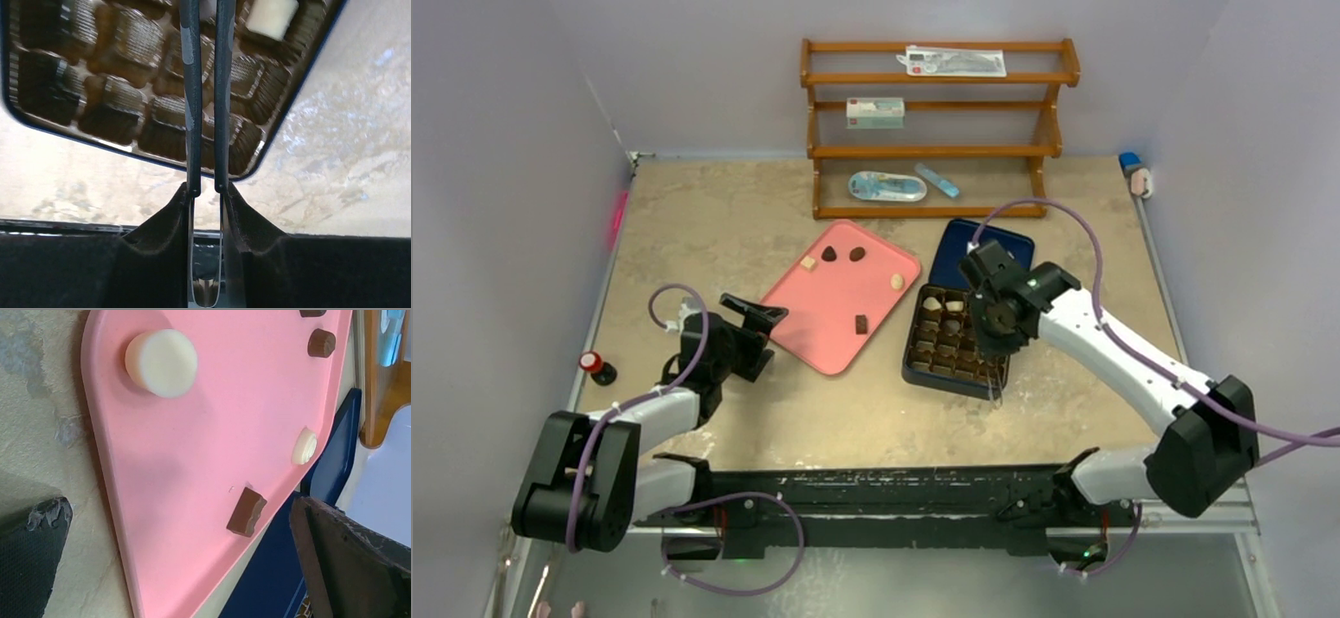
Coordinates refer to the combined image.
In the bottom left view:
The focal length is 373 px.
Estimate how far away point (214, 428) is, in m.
0.228
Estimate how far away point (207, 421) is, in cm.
21.9
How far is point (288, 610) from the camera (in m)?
0.332
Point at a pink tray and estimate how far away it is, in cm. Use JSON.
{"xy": [214, 430], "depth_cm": 22.9}
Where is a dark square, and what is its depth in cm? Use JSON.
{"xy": [247, 511], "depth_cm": 28.6}
